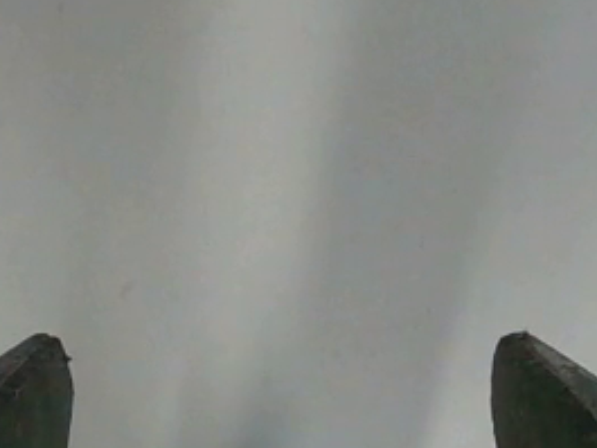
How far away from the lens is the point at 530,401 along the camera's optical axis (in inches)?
4.94

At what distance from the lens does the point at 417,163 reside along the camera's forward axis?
1.113 ft

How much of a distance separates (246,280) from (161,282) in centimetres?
3.2

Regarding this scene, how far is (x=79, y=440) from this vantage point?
375 mm

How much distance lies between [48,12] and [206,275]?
0.358 ft

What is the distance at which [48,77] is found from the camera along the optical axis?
1.133 feet

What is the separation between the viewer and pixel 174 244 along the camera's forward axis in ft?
1.162

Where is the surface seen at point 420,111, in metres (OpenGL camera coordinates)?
(0.042, 0.039, -0.336)

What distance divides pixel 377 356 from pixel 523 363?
22.6cm

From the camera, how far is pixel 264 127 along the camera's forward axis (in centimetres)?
34.2

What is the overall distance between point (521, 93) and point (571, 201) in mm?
41

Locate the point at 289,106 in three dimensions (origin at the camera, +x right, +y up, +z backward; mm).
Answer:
(-3, 41, -339)

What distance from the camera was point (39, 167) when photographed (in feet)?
1.157

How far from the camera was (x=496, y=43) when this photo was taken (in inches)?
12.92

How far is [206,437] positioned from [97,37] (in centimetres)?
15.4

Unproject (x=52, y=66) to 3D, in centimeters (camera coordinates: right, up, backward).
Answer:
(-8.8, 5.6, -34.4)

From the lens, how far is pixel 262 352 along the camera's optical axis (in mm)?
360
